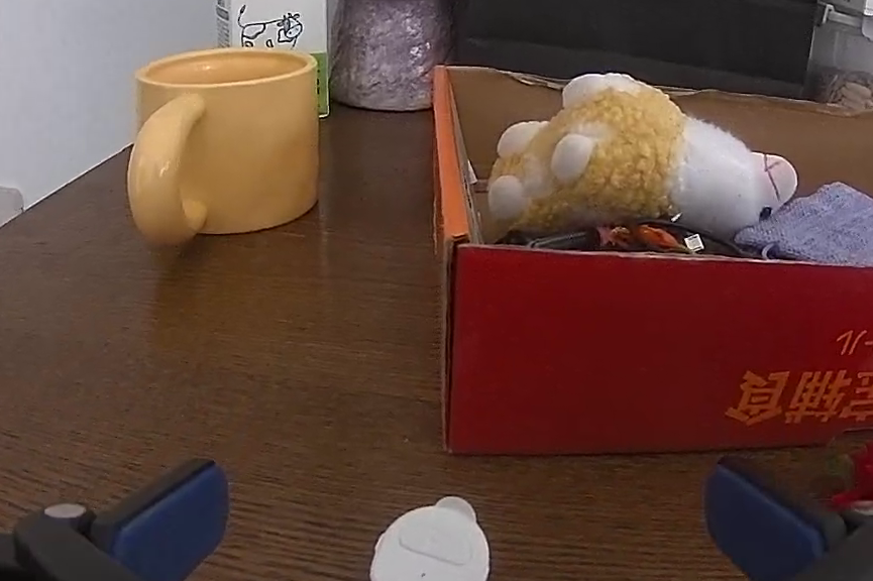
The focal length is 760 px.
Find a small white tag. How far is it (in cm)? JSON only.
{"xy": [428, 555], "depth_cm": 17.3}
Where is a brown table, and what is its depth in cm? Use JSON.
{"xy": [18, 333], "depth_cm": 26.6}
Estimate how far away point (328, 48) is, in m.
0.586
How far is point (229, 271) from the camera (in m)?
0.325
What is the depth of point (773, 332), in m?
0.205
